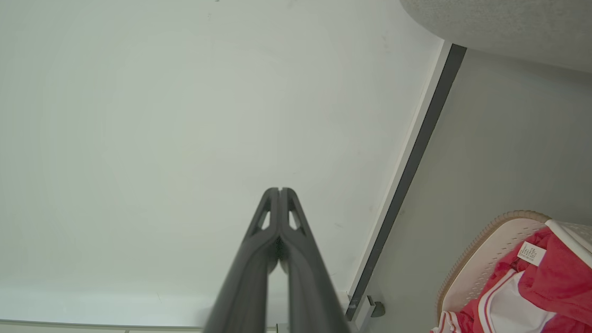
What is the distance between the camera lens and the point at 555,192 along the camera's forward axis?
0.442 metres

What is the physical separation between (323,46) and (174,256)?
0.824m

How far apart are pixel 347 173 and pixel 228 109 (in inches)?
15.40

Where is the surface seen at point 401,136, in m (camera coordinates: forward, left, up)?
(0.756, -0.298, 0.086)

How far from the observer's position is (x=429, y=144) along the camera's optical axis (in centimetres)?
77.0

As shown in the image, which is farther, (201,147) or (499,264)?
(201,147)

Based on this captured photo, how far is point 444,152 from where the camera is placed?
0.712 m

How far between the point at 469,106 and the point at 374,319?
0.826 m

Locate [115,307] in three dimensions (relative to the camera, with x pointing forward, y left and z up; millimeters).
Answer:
(991, 750, -585)

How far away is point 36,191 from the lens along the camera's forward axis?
27.45 inches

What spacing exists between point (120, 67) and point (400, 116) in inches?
27.89

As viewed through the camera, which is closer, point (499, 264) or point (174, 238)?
point (499, 264)

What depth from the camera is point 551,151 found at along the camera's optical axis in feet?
1.496

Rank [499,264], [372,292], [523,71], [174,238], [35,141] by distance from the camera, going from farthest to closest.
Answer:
[372,292] → [174,238] → [35,141] → [523,71] → [499,264]

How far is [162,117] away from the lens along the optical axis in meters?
0.647

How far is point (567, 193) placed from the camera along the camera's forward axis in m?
0.423

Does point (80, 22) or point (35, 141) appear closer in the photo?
point (80, 22)

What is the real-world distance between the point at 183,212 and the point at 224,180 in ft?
0.602

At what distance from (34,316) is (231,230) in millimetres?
986

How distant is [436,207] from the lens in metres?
0.722

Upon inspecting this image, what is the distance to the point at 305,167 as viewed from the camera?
0.771 m

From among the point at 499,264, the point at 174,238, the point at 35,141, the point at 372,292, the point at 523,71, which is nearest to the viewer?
the point at 499,264

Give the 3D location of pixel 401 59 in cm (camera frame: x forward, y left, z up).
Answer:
(65.3, -25.4, 26.1)
